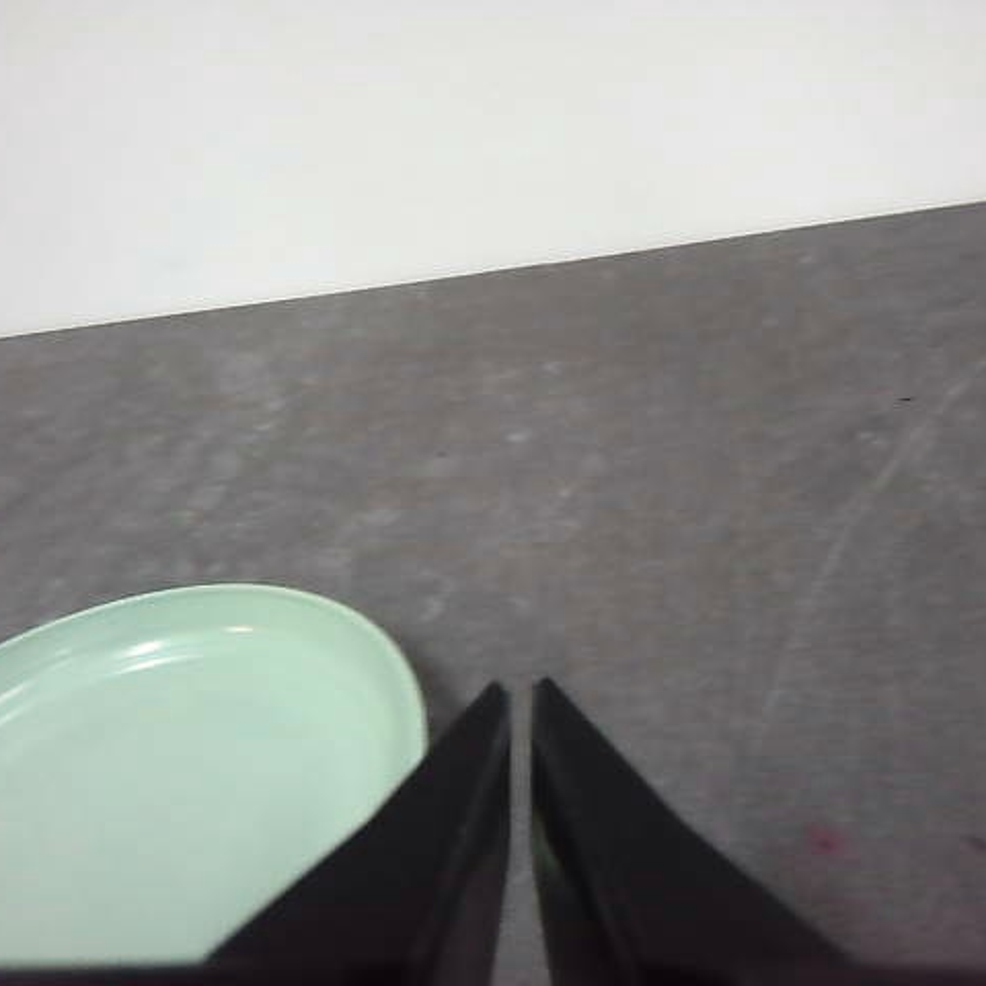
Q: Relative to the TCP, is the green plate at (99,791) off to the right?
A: No
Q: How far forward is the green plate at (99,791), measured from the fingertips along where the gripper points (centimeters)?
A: 13.9 centimeters
